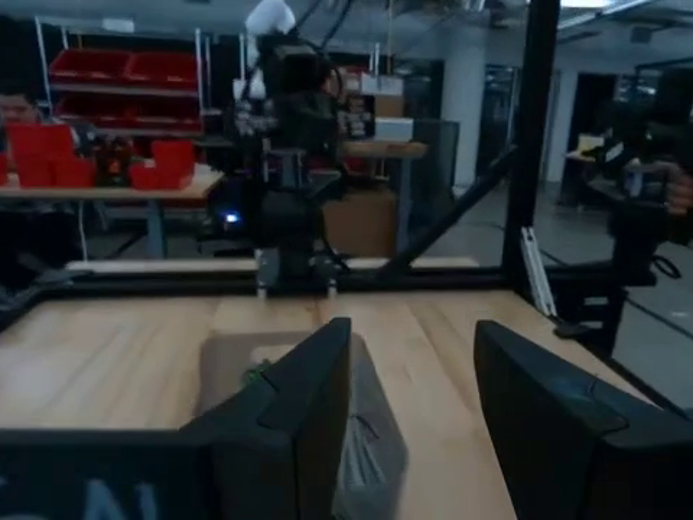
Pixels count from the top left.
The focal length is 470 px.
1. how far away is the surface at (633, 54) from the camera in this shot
4.60 meters.
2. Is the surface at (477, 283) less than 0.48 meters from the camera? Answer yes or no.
No.
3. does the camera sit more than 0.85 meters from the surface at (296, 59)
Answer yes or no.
No.
